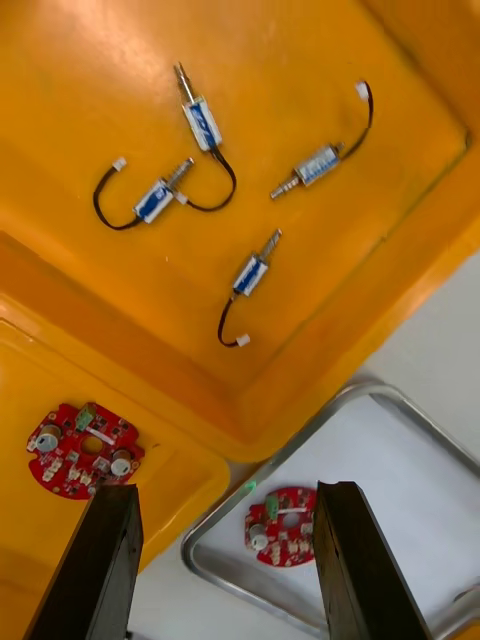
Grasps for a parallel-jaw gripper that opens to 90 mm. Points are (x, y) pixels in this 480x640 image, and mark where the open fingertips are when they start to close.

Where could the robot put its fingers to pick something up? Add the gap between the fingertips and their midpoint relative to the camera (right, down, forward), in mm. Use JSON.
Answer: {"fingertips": [[177, 152], [235, 117]], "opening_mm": 45, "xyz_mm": [-16, -118, 264]}

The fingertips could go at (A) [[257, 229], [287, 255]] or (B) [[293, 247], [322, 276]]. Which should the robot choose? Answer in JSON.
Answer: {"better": "A", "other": "misses"}

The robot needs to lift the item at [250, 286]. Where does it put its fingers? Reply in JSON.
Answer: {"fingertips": [[238, 245], [277, 275]]}

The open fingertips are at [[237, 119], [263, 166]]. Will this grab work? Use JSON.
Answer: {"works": false, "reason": "misses"}

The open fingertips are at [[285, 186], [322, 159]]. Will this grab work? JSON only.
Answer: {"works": false, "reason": "too_narrow"}

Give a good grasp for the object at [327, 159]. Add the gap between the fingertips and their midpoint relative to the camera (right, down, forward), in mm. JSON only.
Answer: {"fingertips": [[290, 151], [316, 193]], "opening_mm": 35, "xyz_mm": [52, -97, 278]}

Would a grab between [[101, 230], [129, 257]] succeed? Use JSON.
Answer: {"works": false, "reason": "misses"}

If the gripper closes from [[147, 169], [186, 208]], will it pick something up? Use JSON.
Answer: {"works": true}

